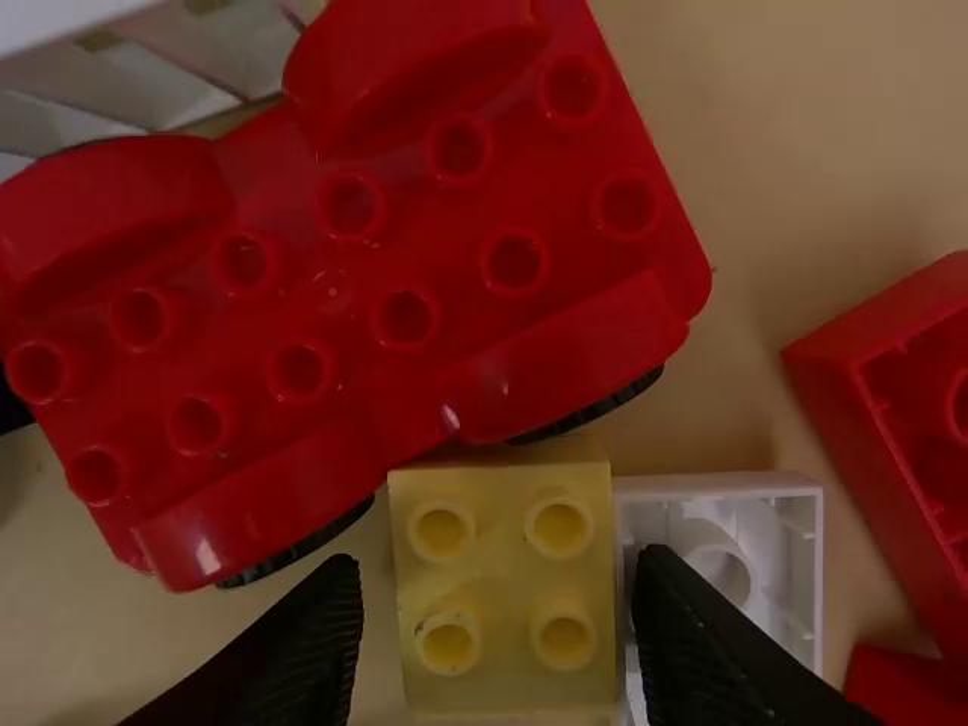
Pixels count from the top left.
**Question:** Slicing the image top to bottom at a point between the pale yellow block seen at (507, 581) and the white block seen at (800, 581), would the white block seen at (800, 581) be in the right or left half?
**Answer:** right

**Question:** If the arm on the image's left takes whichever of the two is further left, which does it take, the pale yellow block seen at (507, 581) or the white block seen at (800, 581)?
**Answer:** the pale yellow block

